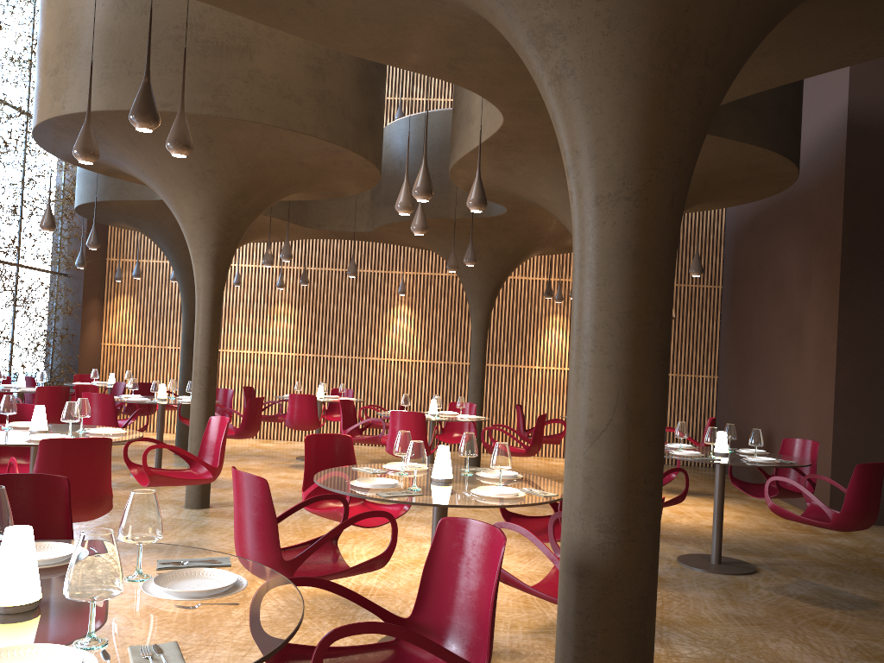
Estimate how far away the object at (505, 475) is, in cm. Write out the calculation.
Endpoints: (475, 474), (522, 475)
Actual size ~ 33.0 cm
Size in the image = sqrt((522 - 475)**2 + (475 - 474)**2) = 47 px
Focal length ~ 770 px
Distance = focal length * actual size / size in the image = 770 * 33.0 / 47 = 540.6 cm
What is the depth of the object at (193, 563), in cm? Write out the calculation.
Endpoints: (157, 564), (230, 561)
Actual size ~ 26.6 cm
Size in the image = sqrt((230 - 157)**2 + (564 - 561)**2) = 73 px
Distance = focal length * actual size / size in the image = 770 * 26.6 / 73 = 280.6 cm
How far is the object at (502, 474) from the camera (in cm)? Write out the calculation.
Endpoints: (477, 474), (522, 475)
Actual size ~ 31.5 cm
Size in the image = sqrt((522 - 477)**2 + (475 - 474)**2) = 45 px
Distance = focal length * actual size / size in the image = 770 * 31.5 / 45 = 539.0 cm
